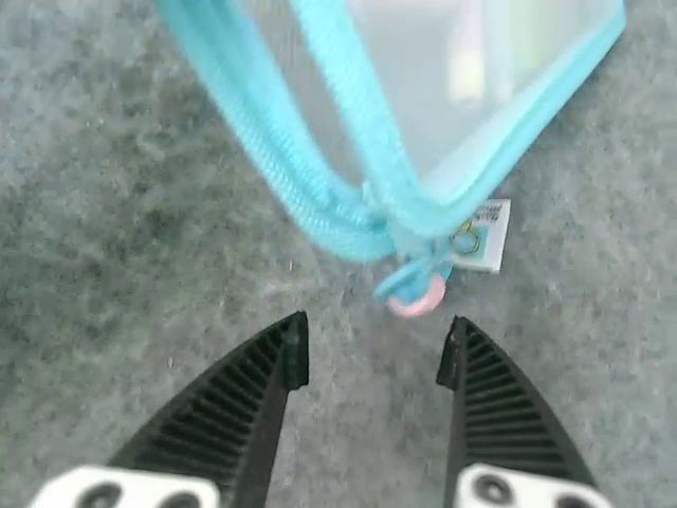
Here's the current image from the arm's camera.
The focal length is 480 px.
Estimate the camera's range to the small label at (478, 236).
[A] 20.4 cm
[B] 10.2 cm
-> [A]
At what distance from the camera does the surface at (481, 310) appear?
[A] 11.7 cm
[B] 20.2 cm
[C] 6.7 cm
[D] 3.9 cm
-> [B]
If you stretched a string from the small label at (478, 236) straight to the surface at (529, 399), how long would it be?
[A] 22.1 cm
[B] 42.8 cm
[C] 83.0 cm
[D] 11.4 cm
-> [D]
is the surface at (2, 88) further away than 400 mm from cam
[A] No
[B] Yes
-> [A]
